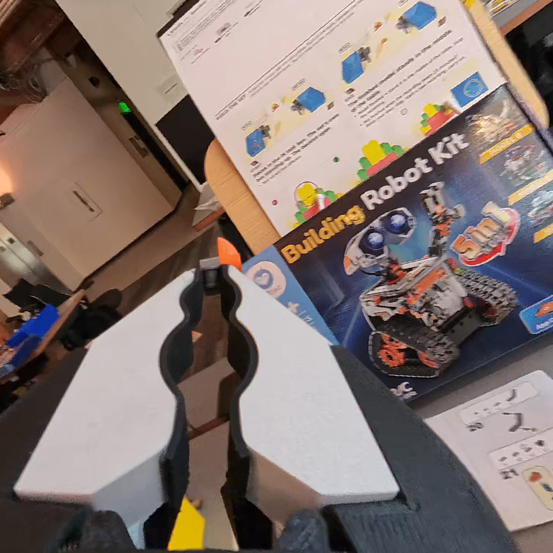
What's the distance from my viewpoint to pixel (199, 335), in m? ~2.65 meters.
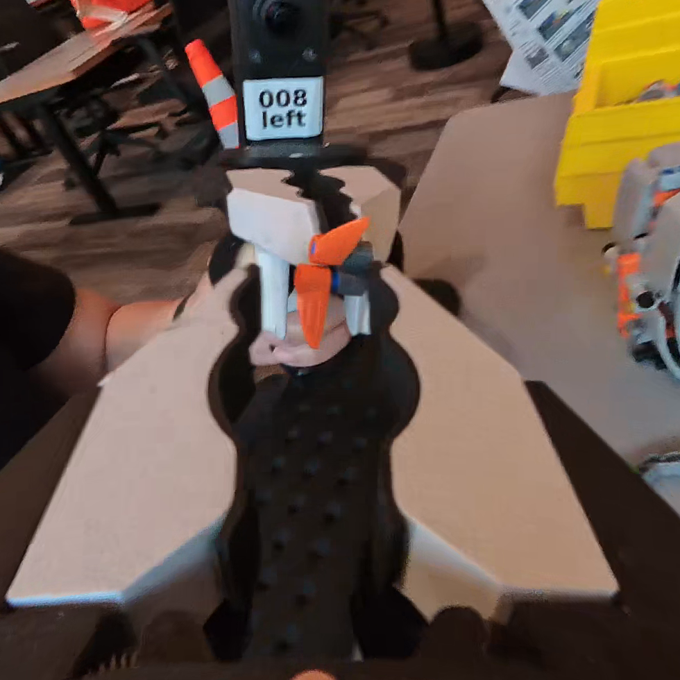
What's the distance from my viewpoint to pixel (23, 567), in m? ~0.07 meters.
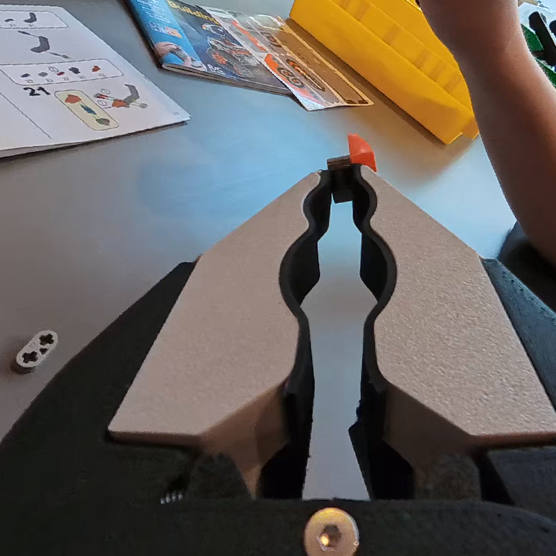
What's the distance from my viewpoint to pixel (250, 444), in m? ~0.07 meters.
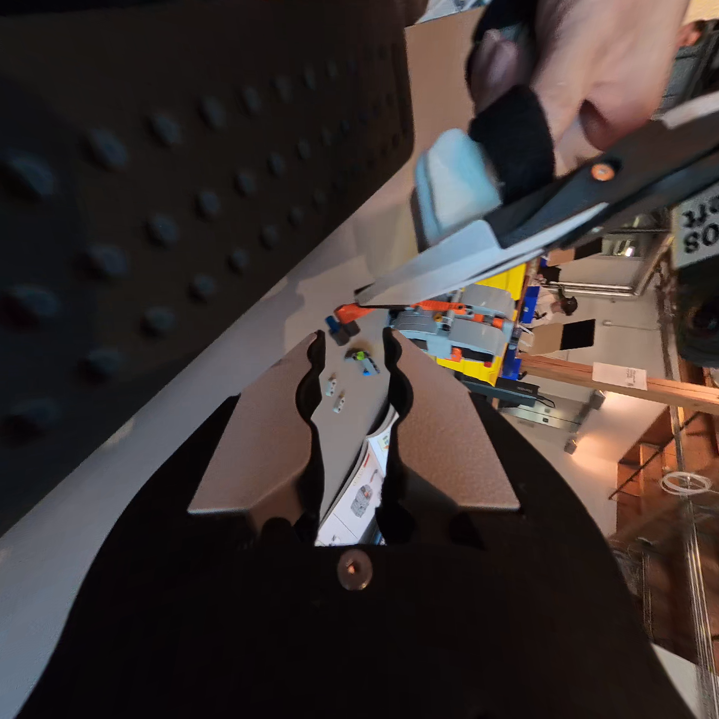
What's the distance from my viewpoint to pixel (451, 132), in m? ~0.13 meters.
